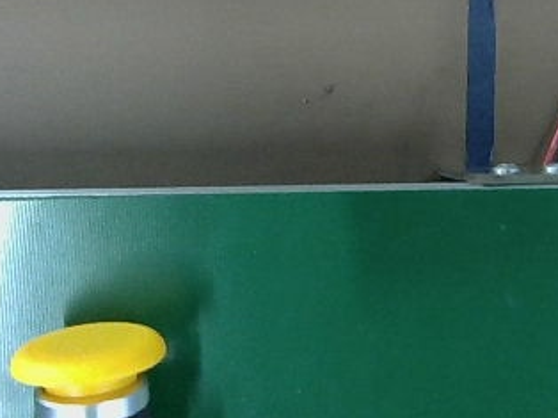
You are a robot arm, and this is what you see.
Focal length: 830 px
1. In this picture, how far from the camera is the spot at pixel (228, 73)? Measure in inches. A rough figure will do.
Around 12 in.
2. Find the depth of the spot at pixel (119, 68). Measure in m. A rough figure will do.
Around 0.30 m.
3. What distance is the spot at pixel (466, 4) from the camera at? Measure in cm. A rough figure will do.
Around 29 cm.
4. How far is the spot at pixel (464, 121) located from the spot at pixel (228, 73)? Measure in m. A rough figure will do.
Around 0.09 m.
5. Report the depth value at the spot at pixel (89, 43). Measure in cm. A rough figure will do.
Around 30 cm.
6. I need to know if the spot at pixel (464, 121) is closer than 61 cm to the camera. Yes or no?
Yes.
